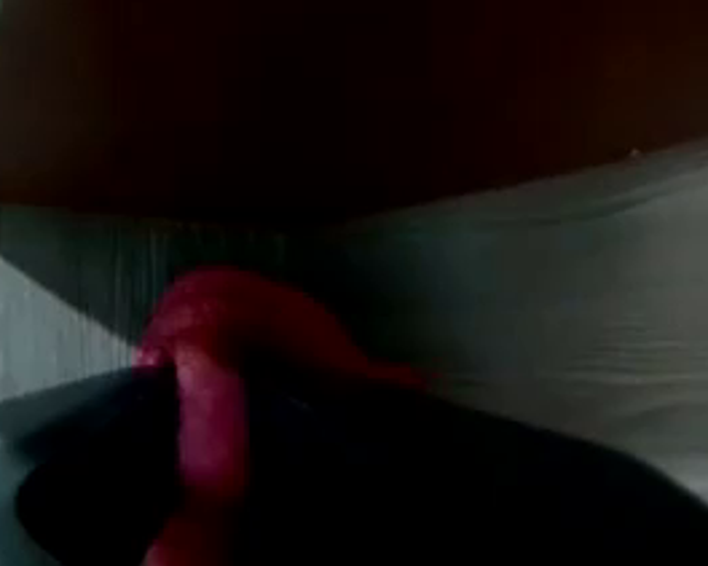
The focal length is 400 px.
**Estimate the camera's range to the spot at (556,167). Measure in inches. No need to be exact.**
Measured from the camera, the spot at (556,167) is 5 inches away.

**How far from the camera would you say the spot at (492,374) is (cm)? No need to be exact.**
The z-distance from the camera to the spot at (492,374) is 14 centimeters.

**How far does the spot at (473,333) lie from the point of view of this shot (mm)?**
From where the picture was taken, the spot at (473,333) is about 139 millimeters away.

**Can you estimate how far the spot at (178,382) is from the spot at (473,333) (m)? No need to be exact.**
The segment joining the spot at (473,333) and the spot at (178,382) has a length of 0.09 meters.

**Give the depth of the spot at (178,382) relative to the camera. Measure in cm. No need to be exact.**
The spot at (178,382) appears at a camera distance of 8 centimeters.

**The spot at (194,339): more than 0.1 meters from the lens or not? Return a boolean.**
False

